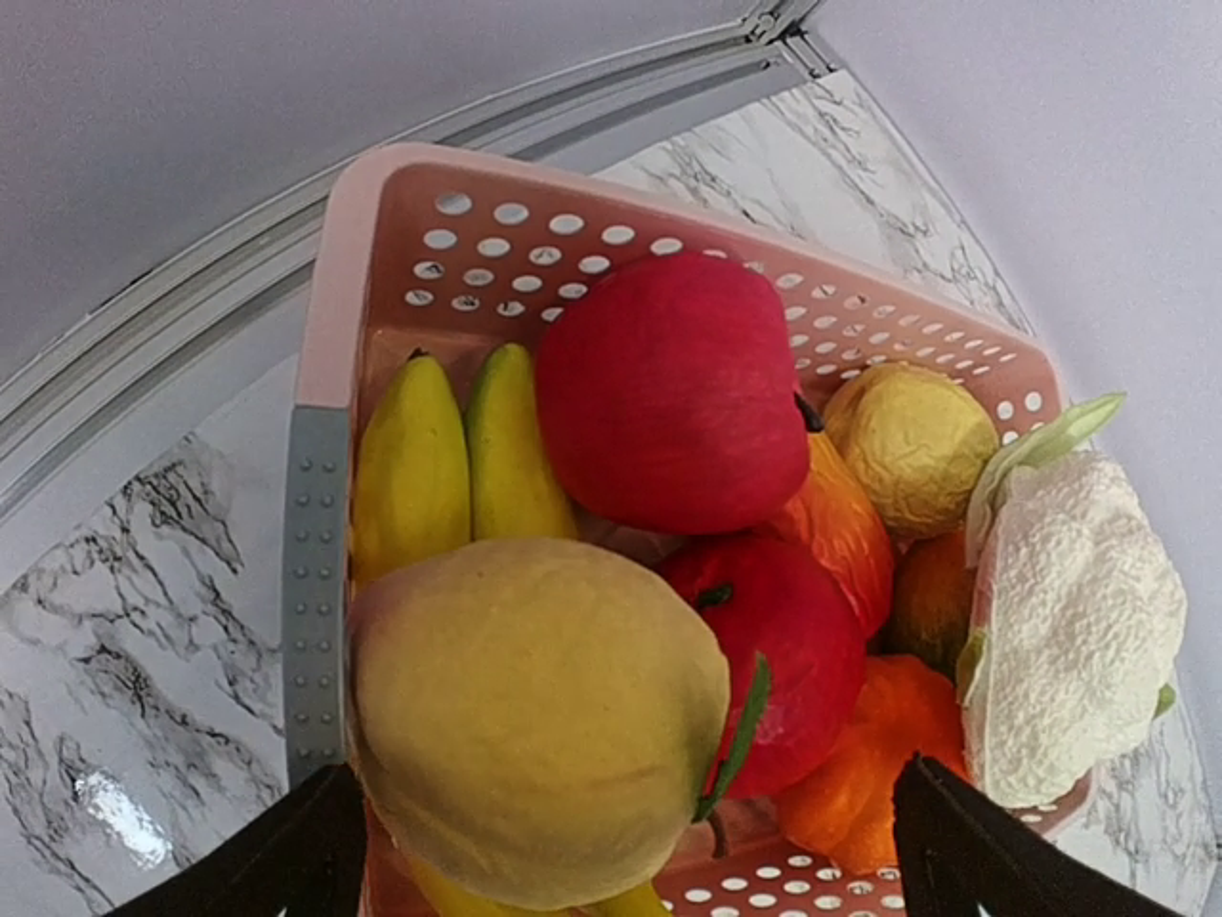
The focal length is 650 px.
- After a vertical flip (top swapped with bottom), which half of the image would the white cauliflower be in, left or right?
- right
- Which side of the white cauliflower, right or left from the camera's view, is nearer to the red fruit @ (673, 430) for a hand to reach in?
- left
